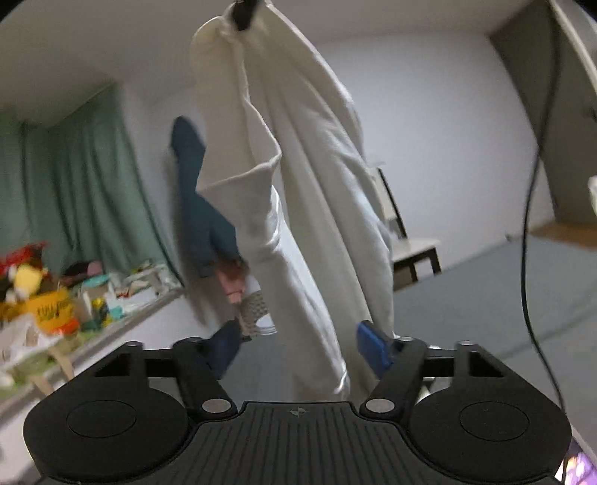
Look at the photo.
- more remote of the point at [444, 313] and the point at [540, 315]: The point at [444, 313].
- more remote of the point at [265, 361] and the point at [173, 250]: The point at [173, 250].
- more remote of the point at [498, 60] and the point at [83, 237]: The point at [498, 60].
